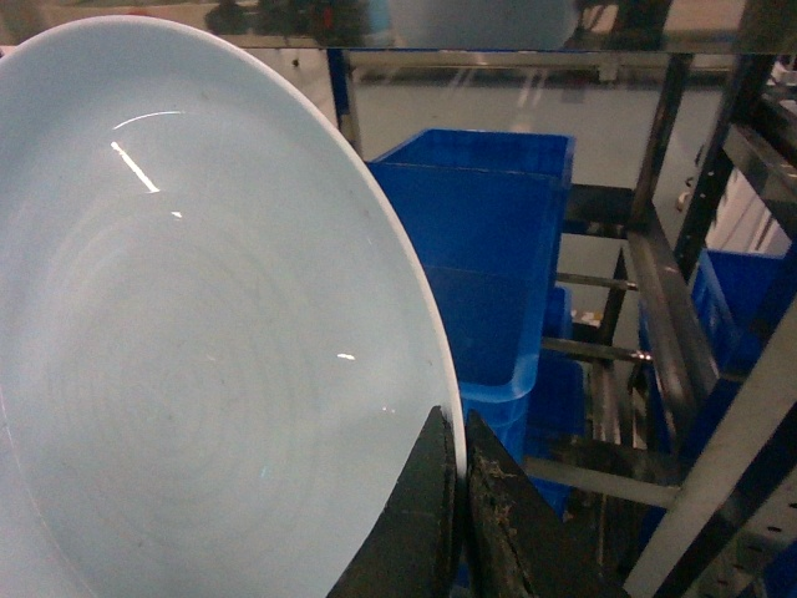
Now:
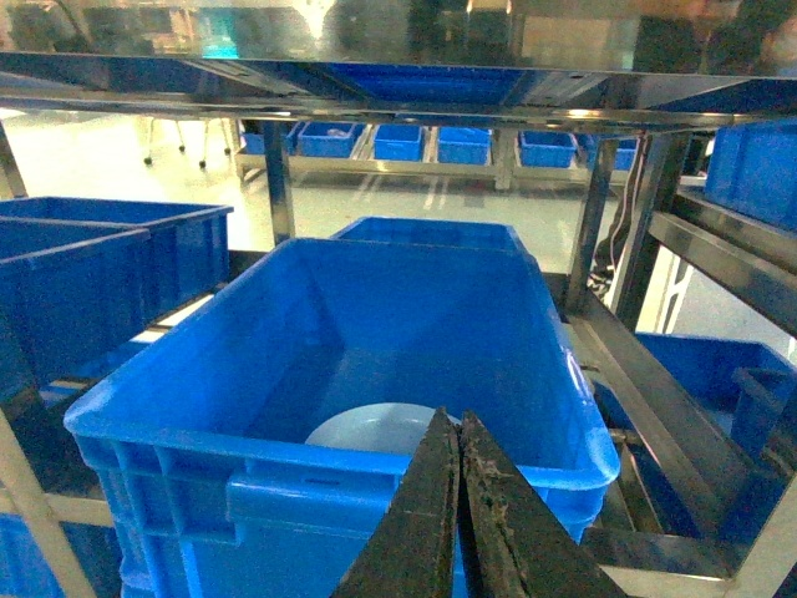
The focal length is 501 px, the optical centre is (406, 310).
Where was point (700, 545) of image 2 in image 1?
[665, 458]
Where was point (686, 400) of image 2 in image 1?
[698, 328]
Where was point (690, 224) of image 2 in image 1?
[766, 139]
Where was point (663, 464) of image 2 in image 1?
[663, 382]
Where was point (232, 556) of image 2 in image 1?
hidden
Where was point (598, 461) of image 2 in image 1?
[513, 381]
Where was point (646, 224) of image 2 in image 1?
[721, 137]
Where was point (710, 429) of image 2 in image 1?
[707, 356]
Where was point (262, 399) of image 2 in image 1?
hidden
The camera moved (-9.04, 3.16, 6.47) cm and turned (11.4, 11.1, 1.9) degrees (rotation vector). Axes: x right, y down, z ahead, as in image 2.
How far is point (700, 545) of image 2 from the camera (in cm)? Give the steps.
Match in image 1: (665, 458)
Lens distortion: small
With the camera's turn undone = (665, 458) rotated by (-11.4, -11.1, -1.9) degrees = (573, 550)
Parallax in x = 573 - 700 = -127 px
Pixels from centre = 573 - 406 = 167 px
Depth = (focal length * move right - pixels from centre * move ahead) / parallax = (501 * (-9.04) - 167 * 6.47) / (-127) = (-4529.04 - 1080.49) / (-127) = -5609.53 / (-127) = 44.2 cm
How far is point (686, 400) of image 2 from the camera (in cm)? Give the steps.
Match in image 1: (698, 328)
Lens distortion: small
With the camera's turn undone = (698, 328) rotated by (-11.4, -11.1, -1.9) degrees = (587, 416)
Parallax in x = 587 - 686 = -99 px
Pixels from centre = 587 - 406 = 181 px
Depth = (focal length * move right - pixels from centre * move ahead) / parallax = (501 * (-9.04) - 181 * 6.47) / (-99) = (-4529.04 - 1171.07) / (-99) = -5700.11 / (-99) = 57.6 cm
